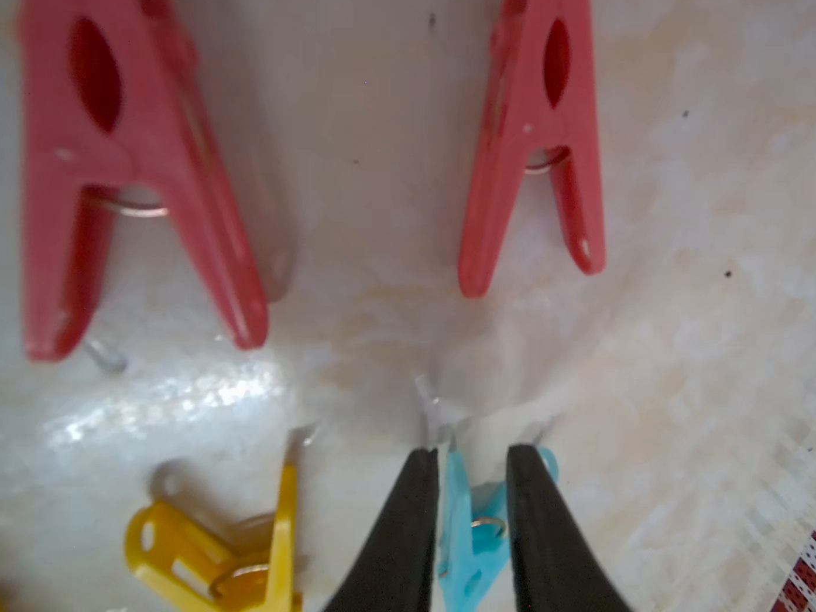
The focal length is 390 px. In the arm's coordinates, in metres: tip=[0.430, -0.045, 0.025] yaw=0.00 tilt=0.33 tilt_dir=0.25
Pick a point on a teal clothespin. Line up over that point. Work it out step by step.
Teal clothespin: pixel (455, 493)
Spot straight below the gripper: (459, 452)
Gap right in the image ≈ -0.002 m
Gap up in the image ≈ -0.008 m
Image right, in the arm's axes = (cos(yaw), sin(yaw)) = (cos(0.00), sin(0.00)) = (1.000, 0.000)
Image up, in the arm's axes = (-sin(yaw), cos(yaw)) = (0.000, 1.000)
Move = gap right * image right + gap up * image up = -0.002 * (1.000, 0.000) + (-0.008) * (0.000, 1.000) = (-0.002, -0.008) m
New position = tip + move = (0.430, -0.045) + (-0.002, -0.008) = (0.428, -0.053) m
Length of the move = sqrt((-0.002)^2 + (-0.008)^2) = 0.008 m
Lined up already (within 0.02 m)? 0.008 < 0.02, so yes
